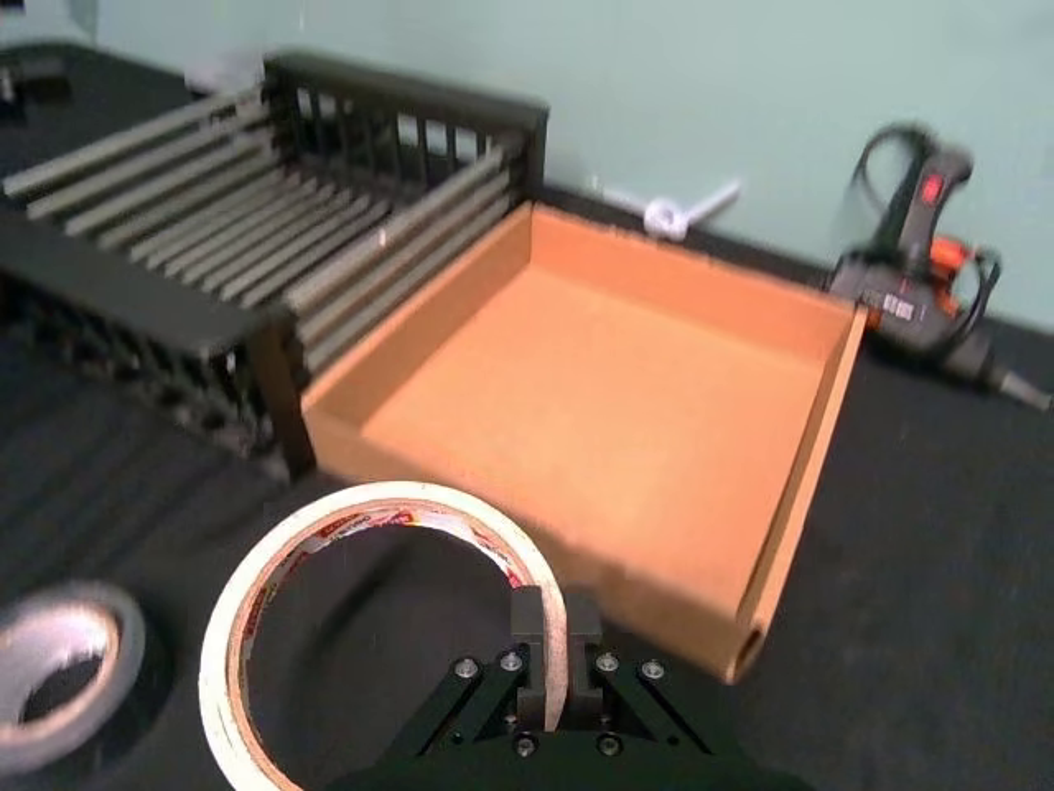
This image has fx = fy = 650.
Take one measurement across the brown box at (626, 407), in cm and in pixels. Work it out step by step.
Actual size ~ 20.4 cm
Opposite edges: (413, 295), (809, 503)
Apparent size = sqrt((809 - 413)**2 + (503 - 295)**2) = 447 px
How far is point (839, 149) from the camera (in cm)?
38.3
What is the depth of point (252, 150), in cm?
45.1
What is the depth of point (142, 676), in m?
0.21
